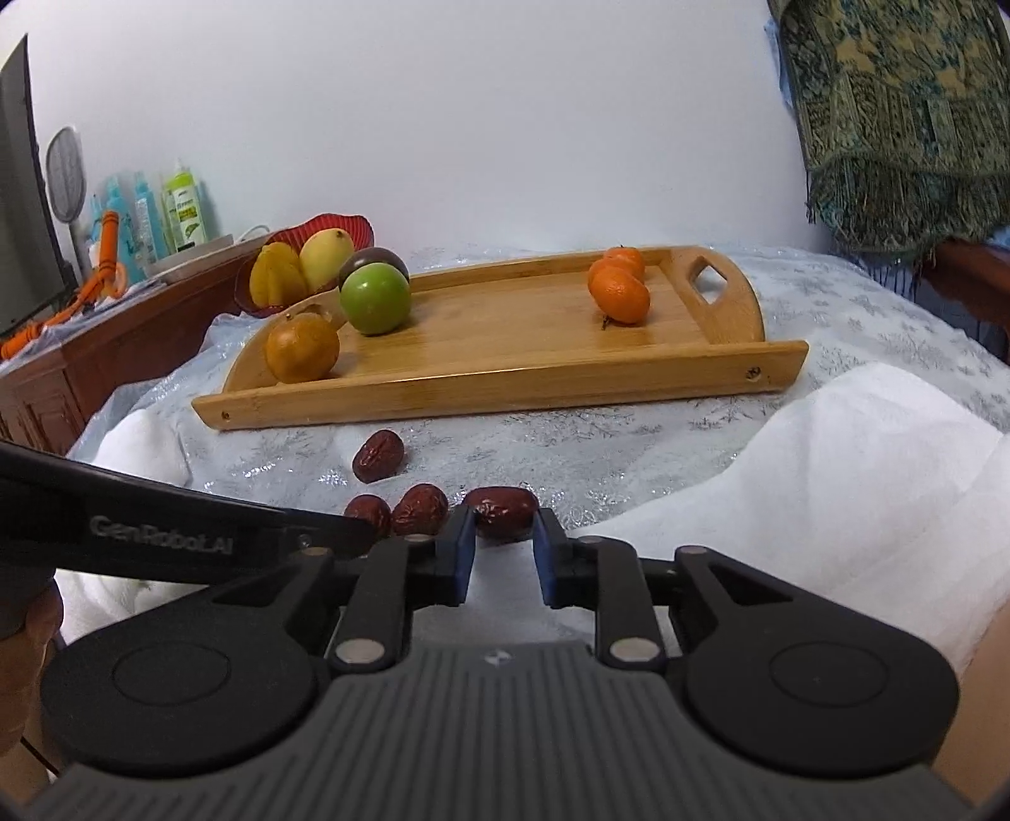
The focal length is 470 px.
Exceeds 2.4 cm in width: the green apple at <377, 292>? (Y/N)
Y.
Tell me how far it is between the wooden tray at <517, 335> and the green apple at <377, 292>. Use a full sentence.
The actual distance between the wooden tray at <517, 335> and the green apple at <377, 292> is close to 12.1 cm.
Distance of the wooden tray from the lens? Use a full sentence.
From the lens, the wooden tray is about 32.5 cm away.
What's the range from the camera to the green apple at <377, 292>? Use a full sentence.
Measured from the camera, the green apple at <377, 292> is 35.6 cm away.
